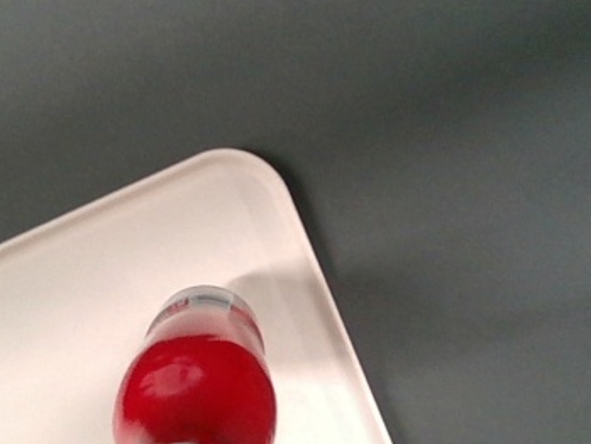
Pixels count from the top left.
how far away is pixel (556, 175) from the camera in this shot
About 34.1cm from the camera.
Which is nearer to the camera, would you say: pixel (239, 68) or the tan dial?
There isn't a tan dial in this view.
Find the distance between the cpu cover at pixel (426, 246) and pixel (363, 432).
This photo doesn't show any cpu cover.
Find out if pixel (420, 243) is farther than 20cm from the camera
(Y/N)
Y.
